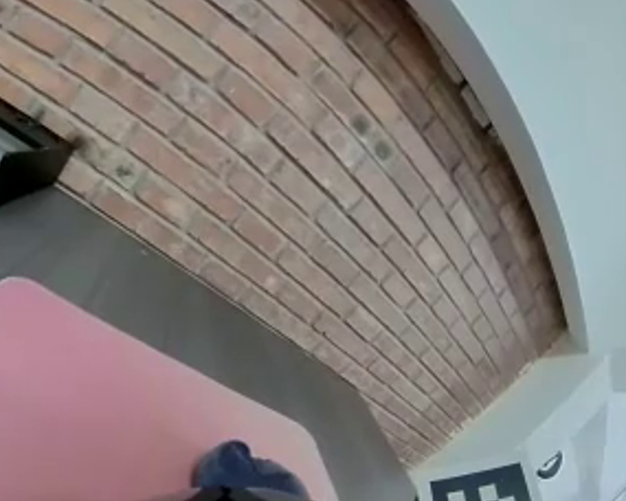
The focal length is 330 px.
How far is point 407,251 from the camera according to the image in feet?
2.66

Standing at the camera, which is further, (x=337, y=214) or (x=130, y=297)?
(x=337, y=214)

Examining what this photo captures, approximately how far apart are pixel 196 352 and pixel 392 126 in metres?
0.58

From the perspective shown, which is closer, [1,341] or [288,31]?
[1,341]

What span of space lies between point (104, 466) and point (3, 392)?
0.289ft

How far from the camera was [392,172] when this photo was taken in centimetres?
73.5

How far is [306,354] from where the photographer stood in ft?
2.58

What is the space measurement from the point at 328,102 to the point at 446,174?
32.2cm

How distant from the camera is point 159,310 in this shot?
41.3 cm

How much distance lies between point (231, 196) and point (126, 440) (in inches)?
19.67

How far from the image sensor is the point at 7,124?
35.8 centimetres

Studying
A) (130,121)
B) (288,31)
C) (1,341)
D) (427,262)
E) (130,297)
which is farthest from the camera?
(427,262)

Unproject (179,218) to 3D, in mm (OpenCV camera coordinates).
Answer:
(-248, -68, 601)

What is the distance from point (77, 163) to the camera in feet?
1.65

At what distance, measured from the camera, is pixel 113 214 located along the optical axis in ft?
1.80

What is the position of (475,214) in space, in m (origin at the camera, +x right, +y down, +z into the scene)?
(0.407, -0.099, 0.852)

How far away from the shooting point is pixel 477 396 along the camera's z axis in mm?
1150

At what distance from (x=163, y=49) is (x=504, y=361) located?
1323 mm

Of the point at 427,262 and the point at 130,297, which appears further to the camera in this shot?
the point at 427,262

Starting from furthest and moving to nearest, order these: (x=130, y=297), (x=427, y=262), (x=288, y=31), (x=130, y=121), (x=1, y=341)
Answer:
(x=427, y=262) > (x=288, y=31) > (x=130, y=121) > (x=130, y=297) > (x=1, y=341)

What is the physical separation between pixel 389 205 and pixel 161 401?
627mm

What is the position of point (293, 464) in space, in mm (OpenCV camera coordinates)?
(-12, 251, 343)

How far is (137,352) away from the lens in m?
0.30
